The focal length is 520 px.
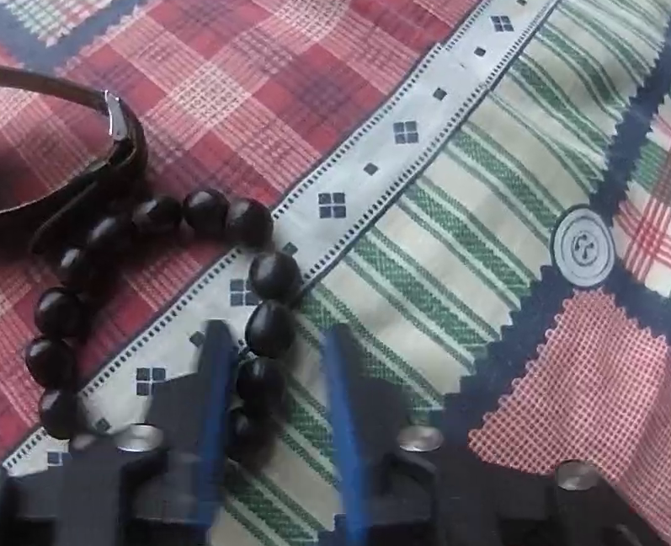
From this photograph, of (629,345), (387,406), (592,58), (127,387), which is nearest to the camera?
(387,406)

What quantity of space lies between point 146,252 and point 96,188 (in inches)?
0.83

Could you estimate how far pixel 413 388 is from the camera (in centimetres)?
13.0

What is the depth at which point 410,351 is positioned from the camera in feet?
0.435

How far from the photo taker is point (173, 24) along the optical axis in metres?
0.151

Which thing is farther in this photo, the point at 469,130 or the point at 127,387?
the point at 469,130

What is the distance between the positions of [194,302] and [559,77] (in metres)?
0.142

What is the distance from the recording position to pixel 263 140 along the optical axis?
144 mm

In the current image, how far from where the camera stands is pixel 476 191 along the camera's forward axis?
147 mm

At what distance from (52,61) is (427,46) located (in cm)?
12.6

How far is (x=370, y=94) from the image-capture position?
0.497ft

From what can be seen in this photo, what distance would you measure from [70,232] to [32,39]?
0.083 m

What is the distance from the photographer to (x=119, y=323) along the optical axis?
0.404 ft

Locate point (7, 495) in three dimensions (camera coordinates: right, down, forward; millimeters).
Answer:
(-50, 38, 65)

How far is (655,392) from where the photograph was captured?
136mm

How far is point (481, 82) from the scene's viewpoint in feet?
0.513

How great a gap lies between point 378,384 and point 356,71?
99mm

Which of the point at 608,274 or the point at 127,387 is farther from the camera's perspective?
the point at 608,274

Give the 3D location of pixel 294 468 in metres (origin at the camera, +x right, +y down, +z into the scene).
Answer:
(-0.009, 0.048, 0.121)

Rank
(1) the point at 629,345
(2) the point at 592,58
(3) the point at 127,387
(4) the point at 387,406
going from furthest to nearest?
(2) the point at 592,58
(1) the point at 629,345
(3) the point at 127,387
(4) the point at 387,406

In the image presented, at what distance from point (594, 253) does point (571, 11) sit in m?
0.101

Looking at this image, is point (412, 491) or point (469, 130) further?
point (469, 130)

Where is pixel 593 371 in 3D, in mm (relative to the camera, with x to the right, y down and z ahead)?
(75, 30, 136)
